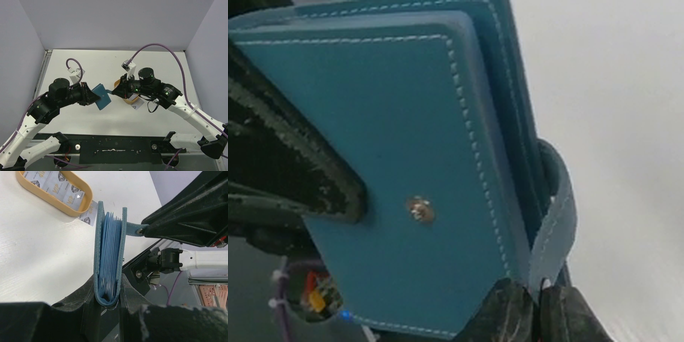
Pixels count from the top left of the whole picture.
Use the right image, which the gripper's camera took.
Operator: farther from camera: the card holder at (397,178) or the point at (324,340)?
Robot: The point at (324,340), it's more distant.
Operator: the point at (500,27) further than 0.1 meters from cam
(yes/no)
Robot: yes
